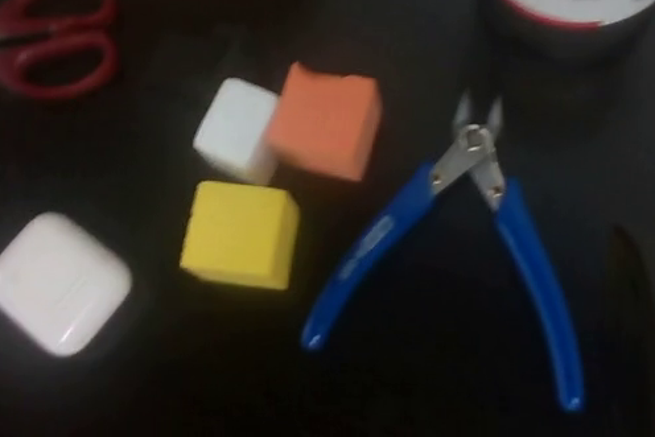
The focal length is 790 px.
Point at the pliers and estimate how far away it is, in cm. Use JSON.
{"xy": [470, 156], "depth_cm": 33.3}
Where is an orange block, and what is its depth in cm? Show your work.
Position in the image: (324, 127)
Edges: (278, 105), (374, 134)
Span in the image = sqrt((374 - 278)^2 + (134 - 105)^2) = 100 px
Real span: about 4.2 cm
Distance from the camera = focal length * real span / span in the image = 790 * 4.2 / 100 = 33.2 cm
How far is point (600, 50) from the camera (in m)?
0.34
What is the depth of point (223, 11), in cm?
37.9
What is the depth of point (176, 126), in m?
0.36
